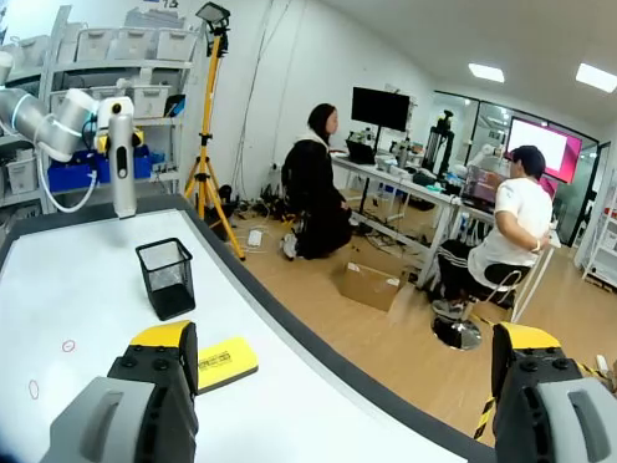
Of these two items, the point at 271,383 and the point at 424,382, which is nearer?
the point at 271,383

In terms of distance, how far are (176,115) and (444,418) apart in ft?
8.12

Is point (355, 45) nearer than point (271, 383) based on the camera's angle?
No

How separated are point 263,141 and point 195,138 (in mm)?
828

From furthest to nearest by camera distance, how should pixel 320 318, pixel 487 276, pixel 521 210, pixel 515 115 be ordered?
pixel 515 115
pixel 320 318
pixel 487 276
pixel 521 210

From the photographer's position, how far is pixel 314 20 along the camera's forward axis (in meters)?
2.47

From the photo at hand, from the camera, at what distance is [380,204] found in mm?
3594

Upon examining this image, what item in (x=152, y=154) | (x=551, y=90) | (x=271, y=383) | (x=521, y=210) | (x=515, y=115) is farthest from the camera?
(x=515, y=115)

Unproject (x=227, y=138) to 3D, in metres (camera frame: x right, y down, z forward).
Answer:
(-0.871, -0.940, 2.523)

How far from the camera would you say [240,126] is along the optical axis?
8.431 feet

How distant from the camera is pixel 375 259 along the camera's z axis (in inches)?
72.55

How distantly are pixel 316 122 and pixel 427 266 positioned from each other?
1.37 meters

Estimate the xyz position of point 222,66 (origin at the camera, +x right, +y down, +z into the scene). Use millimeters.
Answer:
(-916, -1589, 2128)

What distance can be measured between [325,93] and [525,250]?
3000mm

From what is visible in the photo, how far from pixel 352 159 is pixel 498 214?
1475 mm

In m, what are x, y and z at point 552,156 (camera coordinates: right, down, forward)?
(1.728, -0.517, 1.203)

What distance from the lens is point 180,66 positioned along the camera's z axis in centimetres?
139.3

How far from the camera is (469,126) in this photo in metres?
4.46

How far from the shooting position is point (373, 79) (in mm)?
3522

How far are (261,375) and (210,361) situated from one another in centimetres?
6.9

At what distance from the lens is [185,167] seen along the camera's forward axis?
227.7 cm

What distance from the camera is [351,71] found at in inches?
125.79

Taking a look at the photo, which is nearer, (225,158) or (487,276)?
(487,276)
